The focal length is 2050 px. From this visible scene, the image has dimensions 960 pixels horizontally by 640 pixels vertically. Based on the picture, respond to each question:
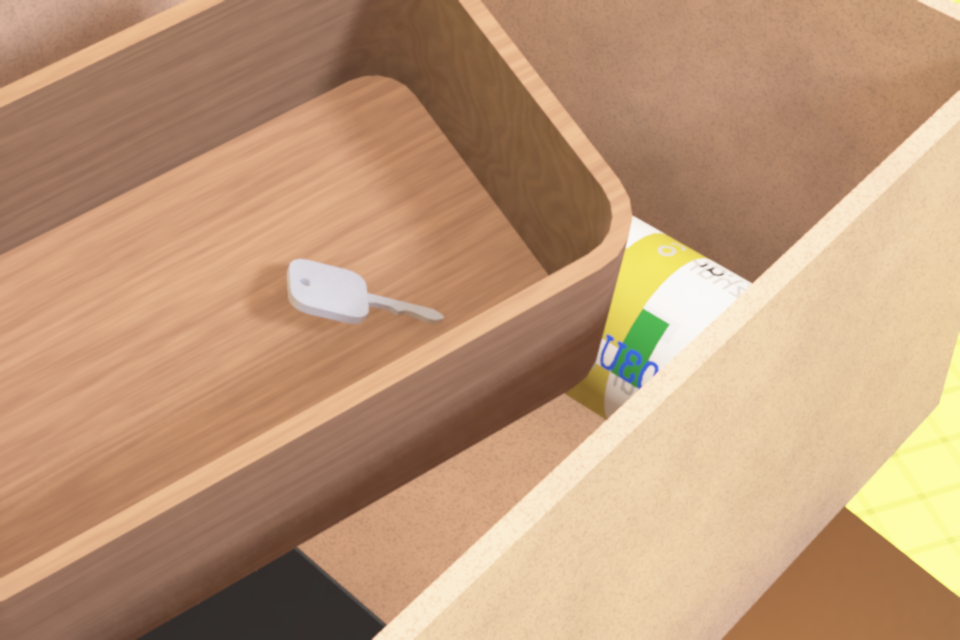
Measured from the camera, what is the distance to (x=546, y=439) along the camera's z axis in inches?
29.21

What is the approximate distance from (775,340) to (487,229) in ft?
0.41

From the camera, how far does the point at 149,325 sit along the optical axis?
64.5 centimetres

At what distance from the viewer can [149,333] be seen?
643 millimetres

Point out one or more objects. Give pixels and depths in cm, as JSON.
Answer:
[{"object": "key", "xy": [343, 295], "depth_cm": 63.9}]

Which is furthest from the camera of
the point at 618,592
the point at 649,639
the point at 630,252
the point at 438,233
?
the point at 630,252

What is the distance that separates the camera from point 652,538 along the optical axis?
0.58 meters

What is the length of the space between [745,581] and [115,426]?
0.21 meters

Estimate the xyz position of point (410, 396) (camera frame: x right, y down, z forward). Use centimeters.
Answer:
(-1.9, 2.1, 57.1)

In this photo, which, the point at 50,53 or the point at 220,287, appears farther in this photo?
the point at 50,53

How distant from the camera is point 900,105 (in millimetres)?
683

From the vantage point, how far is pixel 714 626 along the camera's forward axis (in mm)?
671

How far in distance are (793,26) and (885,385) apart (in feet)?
0.41

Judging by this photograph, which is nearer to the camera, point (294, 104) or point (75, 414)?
point (75, 414)

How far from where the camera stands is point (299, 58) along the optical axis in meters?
0.66

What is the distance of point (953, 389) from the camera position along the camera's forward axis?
0.77 meters

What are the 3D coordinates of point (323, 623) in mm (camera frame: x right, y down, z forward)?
(-51, 100, 674)

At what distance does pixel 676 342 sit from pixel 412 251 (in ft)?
0.32
